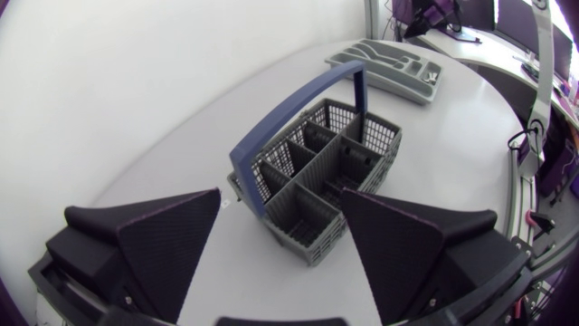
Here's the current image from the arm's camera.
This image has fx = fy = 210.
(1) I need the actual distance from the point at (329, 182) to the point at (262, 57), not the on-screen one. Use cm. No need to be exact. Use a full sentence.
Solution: The distance from the point at (329, 182) to the point at (262, 57) is 63 cm.
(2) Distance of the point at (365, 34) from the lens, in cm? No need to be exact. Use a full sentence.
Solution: The estimated depth of the point at (365, 34) from the camera is 122 cm.
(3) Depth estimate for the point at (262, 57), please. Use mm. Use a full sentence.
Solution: In this image, the depth of the point at (262, 57) is roughly 763 mm.
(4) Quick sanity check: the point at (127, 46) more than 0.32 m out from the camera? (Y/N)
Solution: Y
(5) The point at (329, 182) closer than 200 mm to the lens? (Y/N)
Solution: N
